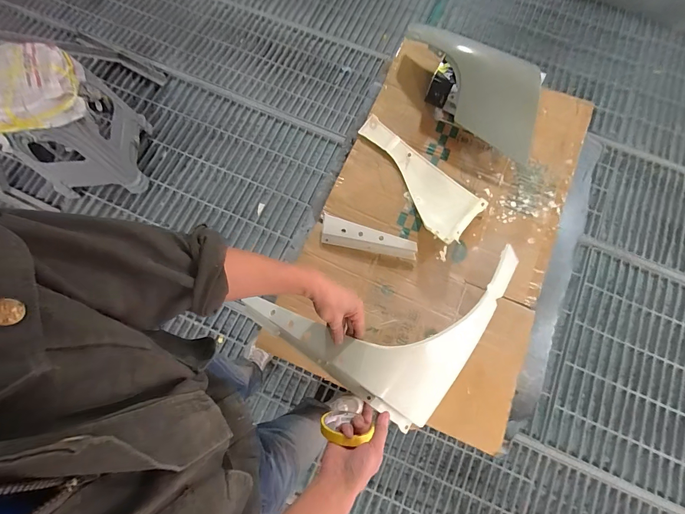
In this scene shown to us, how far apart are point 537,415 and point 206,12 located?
8.445 ft

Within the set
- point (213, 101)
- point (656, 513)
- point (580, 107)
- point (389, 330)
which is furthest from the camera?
point (213, 101)

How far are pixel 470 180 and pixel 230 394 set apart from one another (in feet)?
2.638

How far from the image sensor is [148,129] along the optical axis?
5.509ft

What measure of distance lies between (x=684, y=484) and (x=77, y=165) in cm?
261.3

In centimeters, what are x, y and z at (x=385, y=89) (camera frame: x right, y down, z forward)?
(12.7, -49.0, 97.8)

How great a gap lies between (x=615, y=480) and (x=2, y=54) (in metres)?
2.657

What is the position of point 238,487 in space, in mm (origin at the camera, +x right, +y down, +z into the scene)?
(-118, 262, 379)

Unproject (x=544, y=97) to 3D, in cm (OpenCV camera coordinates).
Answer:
(59.9, -47.3, 99.0)

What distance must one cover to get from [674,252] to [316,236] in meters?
1.671

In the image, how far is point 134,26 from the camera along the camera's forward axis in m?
1.839

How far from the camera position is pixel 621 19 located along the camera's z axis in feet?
5.984

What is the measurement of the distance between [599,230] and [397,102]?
4.008 ft

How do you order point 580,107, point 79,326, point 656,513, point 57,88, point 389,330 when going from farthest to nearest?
1. point 656,513
2. point 57,88
3. point 580,107
4. point 389,330
5. point 79,326

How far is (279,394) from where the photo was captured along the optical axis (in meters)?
1.346

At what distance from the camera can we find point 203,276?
0.375 m

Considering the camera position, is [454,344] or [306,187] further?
[306,187]

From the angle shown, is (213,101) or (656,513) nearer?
(656,513)

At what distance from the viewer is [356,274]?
83.5cm

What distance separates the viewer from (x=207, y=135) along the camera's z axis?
5.553ft

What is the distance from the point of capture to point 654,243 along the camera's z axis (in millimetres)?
1505

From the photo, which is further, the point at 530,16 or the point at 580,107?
the point at 530,16

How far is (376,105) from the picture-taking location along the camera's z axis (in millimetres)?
969
